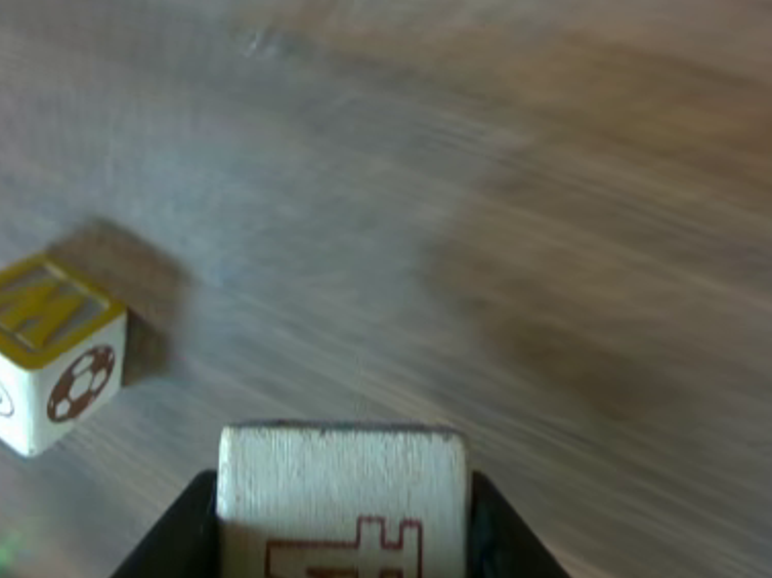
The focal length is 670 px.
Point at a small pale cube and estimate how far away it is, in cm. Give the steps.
Position in the image: (342, 494)
Edge pixels: (221, 526), (465, 529)
Apparent size = √((465 − 221)² + (529 − 526)²) = 244 px
Actual size ≈ 2.7 cm
Distance from the camera = focal length × actual size / apparent size = 670 × 2.7 / 244 = 7.4 cm
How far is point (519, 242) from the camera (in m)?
0.105
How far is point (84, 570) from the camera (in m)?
0.241
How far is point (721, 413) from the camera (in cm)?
10.1
